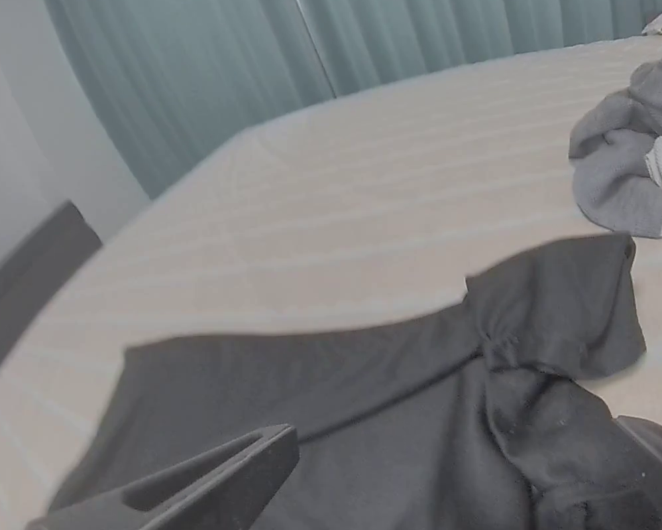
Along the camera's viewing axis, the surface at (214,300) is 15.9 inches out.
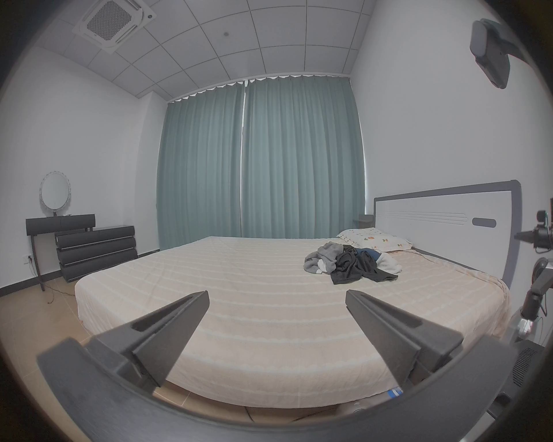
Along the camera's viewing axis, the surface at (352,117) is 68.9 inches out.
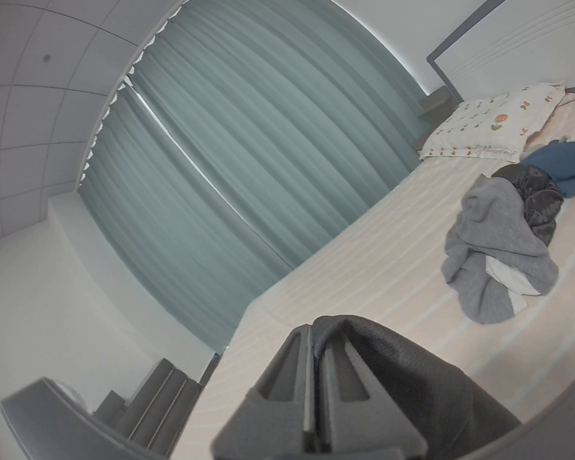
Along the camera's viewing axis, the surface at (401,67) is 39.8 inches out.
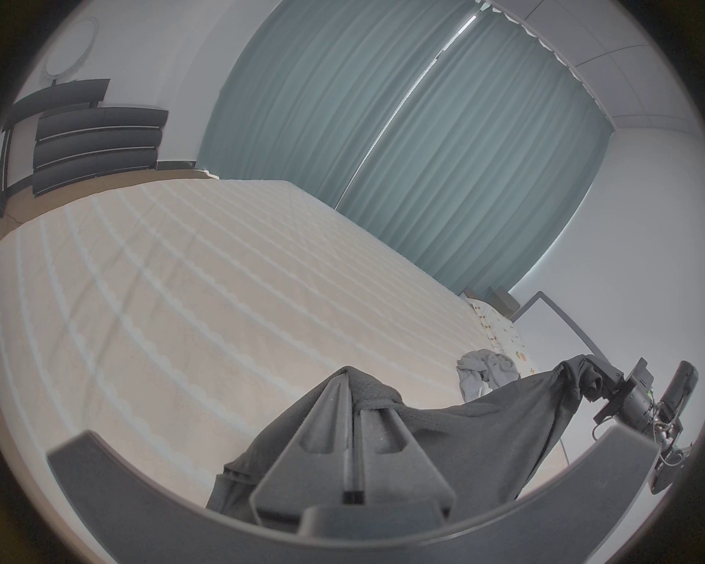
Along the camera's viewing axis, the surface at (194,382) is 6.8 inches out.
